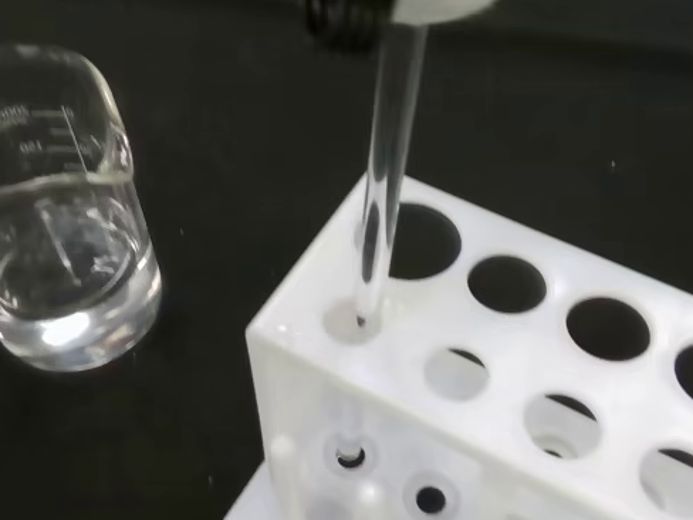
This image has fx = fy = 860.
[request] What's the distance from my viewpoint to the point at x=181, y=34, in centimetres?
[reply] around 43.4 cm
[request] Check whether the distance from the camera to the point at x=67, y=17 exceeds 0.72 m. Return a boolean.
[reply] false
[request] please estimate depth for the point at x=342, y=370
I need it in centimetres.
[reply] around 20.7 cm
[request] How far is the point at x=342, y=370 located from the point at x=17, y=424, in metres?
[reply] around 0.156 m
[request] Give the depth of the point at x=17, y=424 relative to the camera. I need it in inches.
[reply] around 12.1 in
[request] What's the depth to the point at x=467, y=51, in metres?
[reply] around 0.427 m
